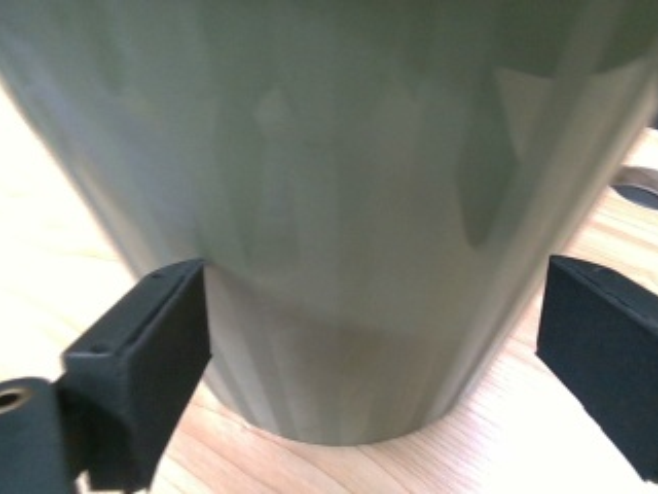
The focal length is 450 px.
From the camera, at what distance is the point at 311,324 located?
4.55 inches

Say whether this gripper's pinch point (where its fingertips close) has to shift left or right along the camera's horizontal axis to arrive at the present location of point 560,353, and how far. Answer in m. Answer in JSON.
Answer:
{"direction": "right", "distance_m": 0.038}

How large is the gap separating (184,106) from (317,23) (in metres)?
0.028

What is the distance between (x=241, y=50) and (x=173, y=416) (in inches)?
2.41

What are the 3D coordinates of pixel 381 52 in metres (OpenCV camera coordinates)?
(0.008, -0.028, 0.065)

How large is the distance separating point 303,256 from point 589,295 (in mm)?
56

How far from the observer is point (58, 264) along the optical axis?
255 millimetres

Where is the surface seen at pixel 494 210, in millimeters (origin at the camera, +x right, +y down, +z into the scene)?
(34, -7, 90)

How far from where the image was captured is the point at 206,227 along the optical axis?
9.8cm

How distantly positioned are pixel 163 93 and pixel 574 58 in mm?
67

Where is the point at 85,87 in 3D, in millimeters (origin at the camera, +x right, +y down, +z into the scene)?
(-45, -29, 82)

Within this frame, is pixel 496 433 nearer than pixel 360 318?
No

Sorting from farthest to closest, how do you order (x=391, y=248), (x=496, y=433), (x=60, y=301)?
(x=60, y=301) → (x=496, y=433) → (x=391, y=248)

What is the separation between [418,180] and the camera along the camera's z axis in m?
0.081

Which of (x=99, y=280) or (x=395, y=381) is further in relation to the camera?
(x=99, y=280)

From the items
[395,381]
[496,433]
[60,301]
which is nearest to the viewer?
[395,381]

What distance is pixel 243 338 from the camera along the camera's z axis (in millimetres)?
125

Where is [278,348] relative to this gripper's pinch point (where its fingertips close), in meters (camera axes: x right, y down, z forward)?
(-0.024, 0.020, 0.014)

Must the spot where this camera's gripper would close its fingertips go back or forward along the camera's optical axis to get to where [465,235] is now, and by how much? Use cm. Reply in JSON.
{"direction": "back", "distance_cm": 1.8}

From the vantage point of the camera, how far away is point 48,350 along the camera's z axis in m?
0.215

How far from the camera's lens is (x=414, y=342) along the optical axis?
124 millimetres

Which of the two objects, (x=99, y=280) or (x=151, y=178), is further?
(x=99, y=280)

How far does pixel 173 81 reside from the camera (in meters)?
0.074

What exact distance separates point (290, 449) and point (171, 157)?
13.5cm

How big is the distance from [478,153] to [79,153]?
86mm

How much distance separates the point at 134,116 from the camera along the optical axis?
3.22 inches

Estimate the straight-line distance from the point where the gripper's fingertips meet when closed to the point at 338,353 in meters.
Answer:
0.025
